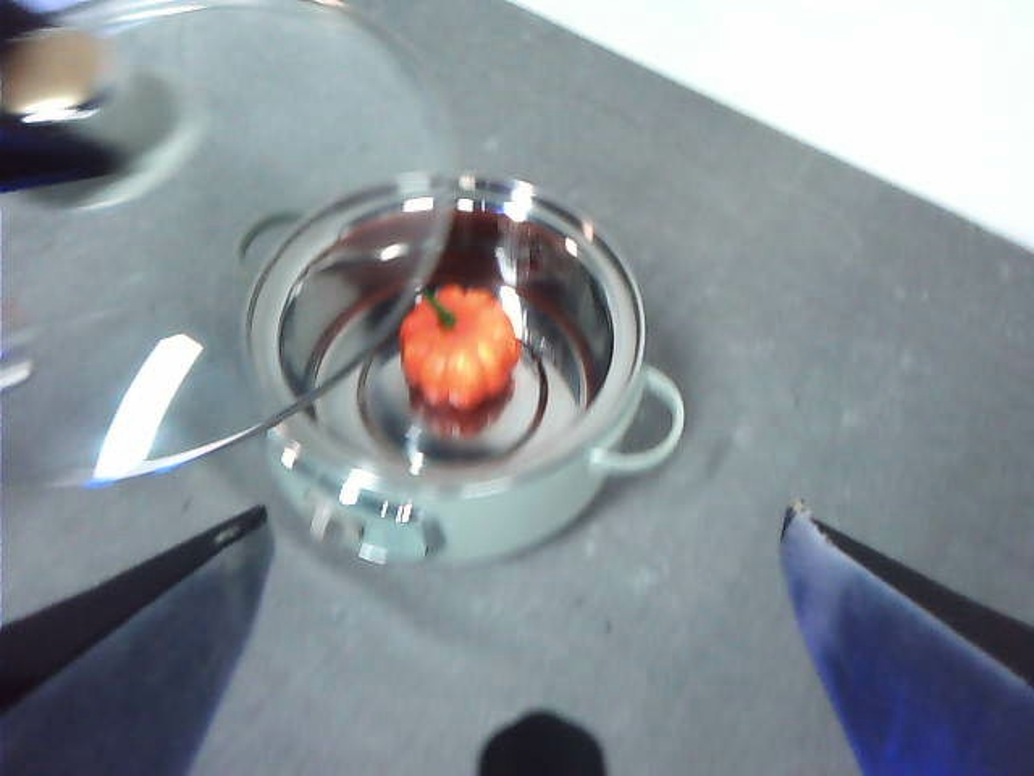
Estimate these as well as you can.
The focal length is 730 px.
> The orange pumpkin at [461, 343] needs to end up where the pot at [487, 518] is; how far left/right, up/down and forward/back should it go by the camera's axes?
0.7 inches right, 3.9 inches down, 1.8 inches back
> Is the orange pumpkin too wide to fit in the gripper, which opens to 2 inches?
yes
